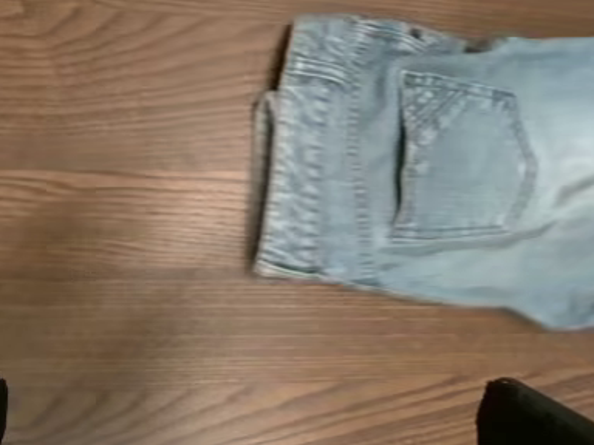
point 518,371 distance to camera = 45.5 cm.
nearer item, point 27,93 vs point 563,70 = Point 27,93.
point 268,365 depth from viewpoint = 39.1 cm.
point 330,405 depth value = 40.6 cm.
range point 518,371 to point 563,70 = 25.9 cm.
